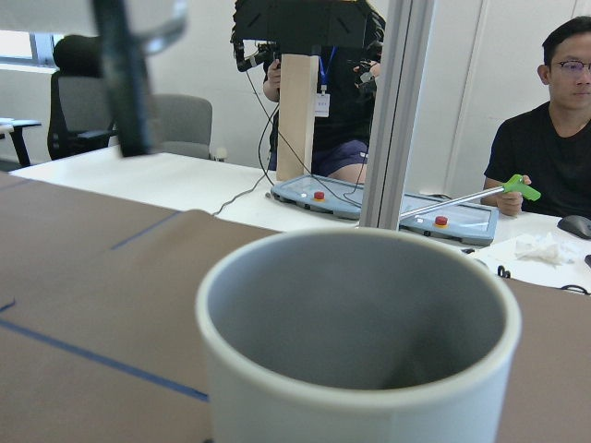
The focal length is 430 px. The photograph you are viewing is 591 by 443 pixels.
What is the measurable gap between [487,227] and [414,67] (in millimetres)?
616

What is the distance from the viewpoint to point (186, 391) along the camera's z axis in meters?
0.422

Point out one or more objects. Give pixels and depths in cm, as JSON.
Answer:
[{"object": "cup", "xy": [361, 407], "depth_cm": 11.1}]

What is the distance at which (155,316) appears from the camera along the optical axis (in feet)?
1.757

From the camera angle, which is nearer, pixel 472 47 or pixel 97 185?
pixel 97 185

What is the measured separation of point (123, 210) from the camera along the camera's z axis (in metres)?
0.842

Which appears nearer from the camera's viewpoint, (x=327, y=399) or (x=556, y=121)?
(x=327, y=399)

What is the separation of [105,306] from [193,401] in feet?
0.687

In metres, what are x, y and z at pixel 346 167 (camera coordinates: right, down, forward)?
(0.184, -0.194, 1.575)

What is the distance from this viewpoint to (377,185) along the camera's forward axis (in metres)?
0.663

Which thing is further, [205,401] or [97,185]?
[97,185]

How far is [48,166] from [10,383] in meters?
1.160

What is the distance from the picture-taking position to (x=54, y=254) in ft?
2.186

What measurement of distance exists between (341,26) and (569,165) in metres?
0.873

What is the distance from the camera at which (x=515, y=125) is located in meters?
1.492

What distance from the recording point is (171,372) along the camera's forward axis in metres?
0.447

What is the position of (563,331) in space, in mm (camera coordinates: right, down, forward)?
(347, 145, 553)

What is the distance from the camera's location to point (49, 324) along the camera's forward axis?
50.8cm
